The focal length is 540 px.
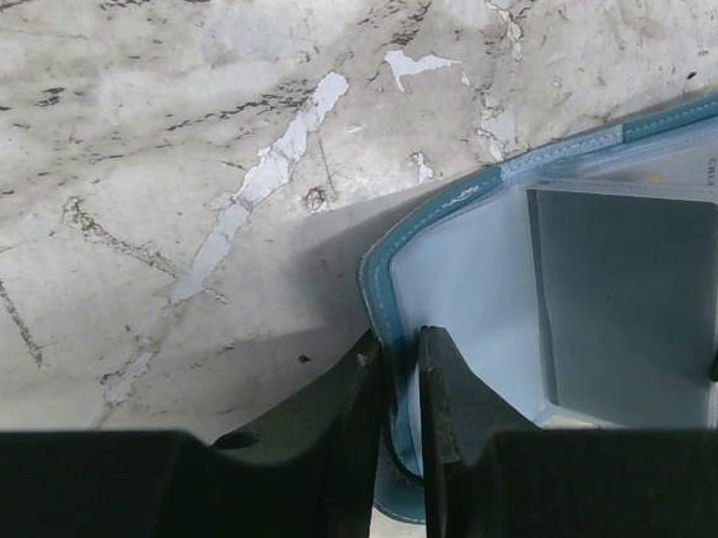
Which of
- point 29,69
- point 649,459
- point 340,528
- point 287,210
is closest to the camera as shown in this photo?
point 649,459

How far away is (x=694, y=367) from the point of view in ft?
0.473

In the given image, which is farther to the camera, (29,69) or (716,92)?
(716,92)

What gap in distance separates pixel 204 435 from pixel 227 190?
2.47 inches

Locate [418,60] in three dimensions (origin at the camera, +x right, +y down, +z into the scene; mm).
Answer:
(15, -51, 131)

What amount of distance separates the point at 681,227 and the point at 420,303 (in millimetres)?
70

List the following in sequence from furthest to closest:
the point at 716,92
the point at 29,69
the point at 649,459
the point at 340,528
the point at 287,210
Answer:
1. the point at 716,92
2. the point at 287,210
3. the point at 29,69
4. the point at 340,528
5. the point at 649,459

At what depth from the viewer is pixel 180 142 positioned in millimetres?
117

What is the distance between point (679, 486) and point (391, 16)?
4.71 inches

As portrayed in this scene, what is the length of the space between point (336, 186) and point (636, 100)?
10.5cm

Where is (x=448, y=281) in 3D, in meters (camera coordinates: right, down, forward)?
(0.026, 0.004, 0.151)

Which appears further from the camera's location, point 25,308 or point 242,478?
point 25,308

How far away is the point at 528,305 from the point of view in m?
0.170

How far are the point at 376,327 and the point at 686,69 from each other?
13.8 centimetres

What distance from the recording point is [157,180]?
0.387 ft

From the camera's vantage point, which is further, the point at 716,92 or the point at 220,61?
the point at 716,92

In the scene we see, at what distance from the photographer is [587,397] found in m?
0.178

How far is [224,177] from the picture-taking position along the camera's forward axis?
123mm

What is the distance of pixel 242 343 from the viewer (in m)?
0.138

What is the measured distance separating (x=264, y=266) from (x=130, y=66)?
0.163 feet

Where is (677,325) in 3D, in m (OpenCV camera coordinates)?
(0.089, 0.016, 0.141)

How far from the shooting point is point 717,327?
135 mm

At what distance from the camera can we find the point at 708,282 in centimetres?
12.9
